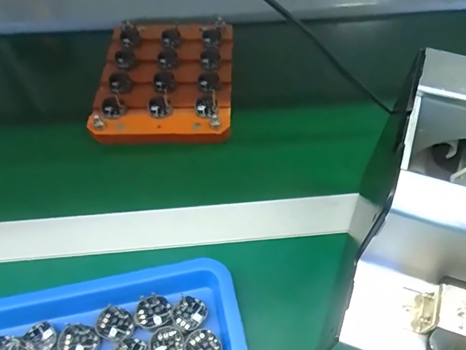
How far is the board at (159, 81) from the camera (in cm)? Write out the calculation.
Edges: (86, 120), (231, 119)
Physical span ≈ 16.9 cm
Span in the image = sqrt((231 - 86)^2 + (120 - 119)^2) = 145 px
Focal length ≈ 390 px
Depth = focal length * physical span / span in the image = 390 * 16.9 / 145 = 45.5 cm
